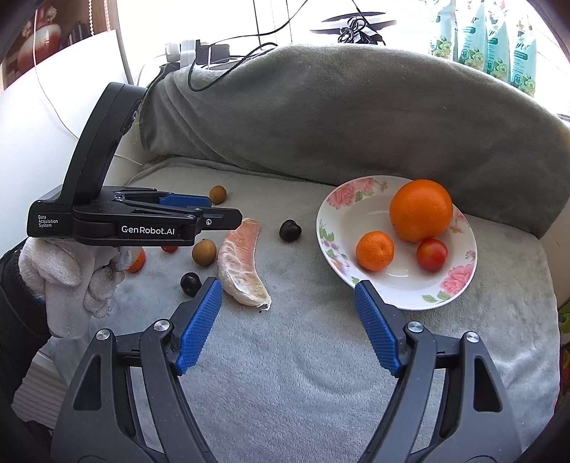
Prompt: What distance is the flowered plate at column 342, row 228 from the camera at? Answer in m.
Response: 0.226 meters

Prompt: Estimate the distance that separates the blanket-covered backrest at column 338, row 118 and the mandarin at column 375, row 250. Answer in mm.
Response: 154 millimeters

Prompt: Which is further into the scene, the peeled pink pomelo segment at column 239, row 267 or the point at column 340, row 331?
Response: the peeled pink pomelo segment at column 239, row 267

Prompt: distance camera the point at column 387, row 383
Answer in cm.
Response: 12.4 centimeters

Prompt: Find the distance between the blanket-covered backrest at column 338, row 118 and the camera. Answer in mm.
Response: 228 millimeters

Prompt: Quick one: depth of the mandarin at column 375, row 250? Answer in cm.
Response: 18.2 centimeters

